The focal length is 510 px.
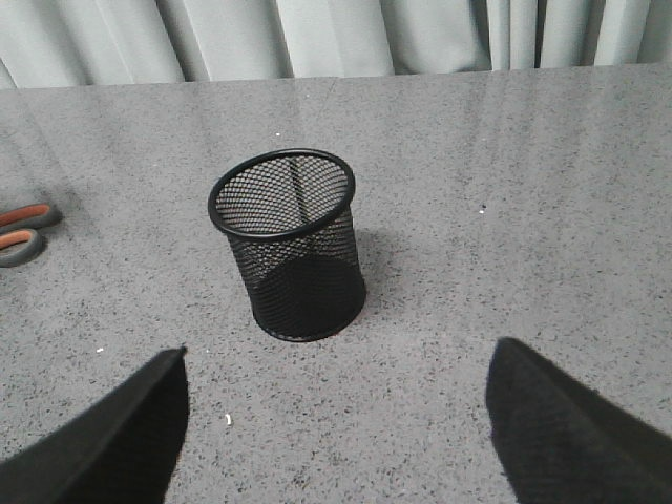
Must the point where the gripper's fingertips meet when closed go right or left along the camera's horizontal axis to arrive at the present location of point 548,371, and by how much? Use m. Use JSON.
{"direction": "right", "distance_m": 0.037}

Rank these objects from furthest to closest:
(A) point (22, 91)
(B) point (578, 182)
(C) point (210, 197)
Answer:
1. (A) point (22, 91)
2. (B) point (578, 182)
3. (C) point (210, 197)

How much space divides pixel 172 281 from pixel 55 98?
0.475 metres

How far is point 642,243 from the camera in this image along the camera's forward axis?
0.370 meters

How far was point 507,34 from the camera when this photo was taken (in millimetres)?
598

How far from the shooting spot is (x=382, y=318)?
1.144ft

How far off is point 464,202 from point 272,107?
0.941 ft

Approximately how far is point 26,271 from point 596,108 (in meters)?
0.549

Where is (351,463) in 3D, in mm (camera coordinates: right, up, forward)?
(6, -119, 276)

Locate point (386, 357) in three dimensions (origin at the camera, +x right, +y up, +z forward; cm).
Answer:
(3.0, -7.3, 32.4)

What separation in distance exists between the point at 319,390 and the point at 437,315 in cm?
9.3

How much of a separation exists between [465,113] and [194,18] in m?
0.353

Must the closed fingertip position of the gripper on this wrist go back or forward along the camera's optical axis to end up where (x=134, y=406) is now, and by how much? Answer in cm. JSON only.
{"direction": "back", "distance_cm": 3.1}

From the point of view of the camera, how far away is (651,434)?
7.4cm

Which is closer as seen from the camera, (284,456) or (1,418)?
(284,456)

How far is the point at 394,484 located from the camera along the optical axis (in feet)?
0.870

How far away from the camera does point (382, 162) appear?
49.5 cm

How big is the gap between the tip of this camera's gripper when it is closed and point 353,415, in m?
0.192

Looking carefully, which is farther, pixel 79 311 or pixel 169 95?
pixel 169 95

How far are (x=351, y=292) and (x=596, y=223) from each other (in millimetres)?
198

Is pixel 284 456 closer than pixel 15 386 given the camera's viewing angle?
Yes

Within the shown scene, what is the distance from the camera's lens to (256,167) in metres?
0.340

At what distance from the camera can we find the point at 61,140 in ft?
2.039

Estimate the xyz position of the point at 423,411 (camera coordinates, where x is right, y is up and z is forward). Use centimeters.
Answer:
(4.7, -9.7, 29.4)

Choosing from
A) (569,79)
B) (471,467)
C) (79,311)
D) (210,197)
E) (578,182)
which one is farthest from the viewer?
(569,79)

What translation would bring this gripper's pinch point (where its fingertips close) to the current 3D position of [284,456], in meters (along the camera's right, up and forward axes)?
(-0.031, -0.086, 0.166)

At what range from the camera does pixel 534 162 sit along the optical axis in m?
0.461
